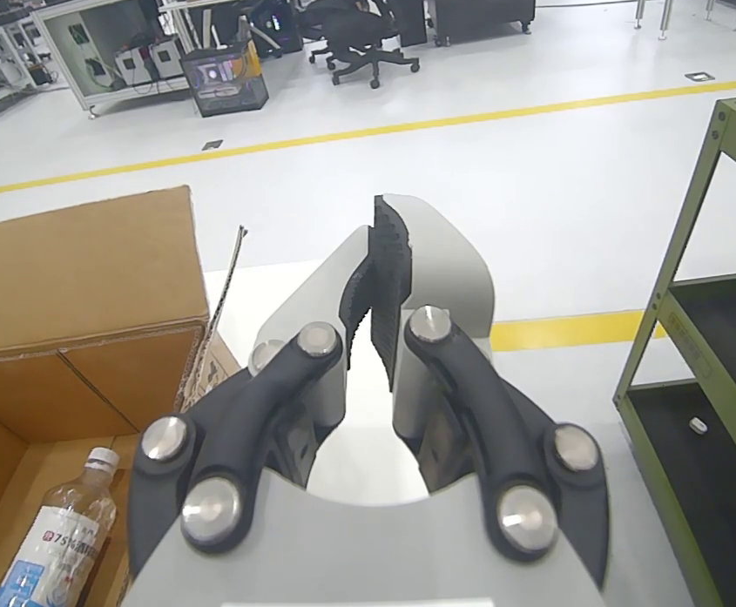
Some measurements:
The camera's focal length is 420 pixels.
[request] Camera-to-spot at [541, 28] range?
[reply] The depth of the spot at [541, 28] is 2.85 m.
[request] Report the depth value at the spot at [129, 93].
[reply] In this image, the depth of the spot at [129, 93] is roughly 3.06 m.
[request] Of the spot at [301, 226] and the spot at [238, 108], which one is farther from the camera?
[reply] Seen from the camera, of the spot at [238, 108] and the spot at [301, 226] the further one is the spot at [238, 108].
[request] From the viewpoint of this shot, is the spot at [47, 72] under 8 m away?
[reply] Yes
